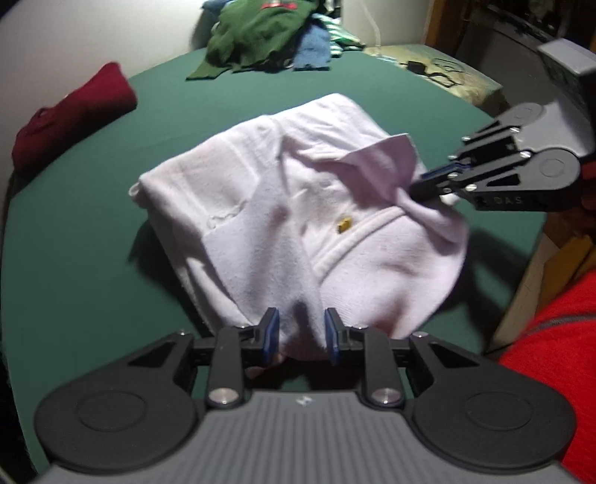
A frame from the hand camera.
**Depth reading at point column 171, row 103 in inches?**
about 14.3 inches

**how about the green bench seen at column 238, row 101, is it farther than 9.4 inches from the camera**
yes

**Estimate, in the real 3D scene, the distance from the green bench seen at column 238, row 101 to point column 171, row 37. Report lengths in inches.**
about 15.6 inches

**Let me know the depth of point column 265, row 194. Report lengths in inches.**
about 7.6 inches

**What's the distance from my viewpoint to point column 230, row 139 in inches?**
about 8.8 inches

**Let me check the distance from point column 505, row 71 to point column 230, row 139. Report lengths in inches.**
about 109.4 inches

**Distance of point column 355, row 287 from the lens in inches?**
about 7.5 inches

